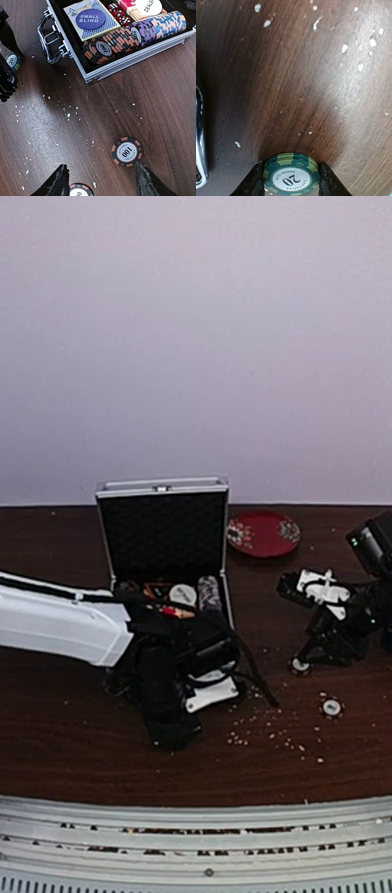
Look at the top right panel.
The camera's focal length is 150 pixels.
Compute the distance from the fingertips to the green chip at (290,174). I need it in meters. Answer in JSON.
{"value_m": 0.011}

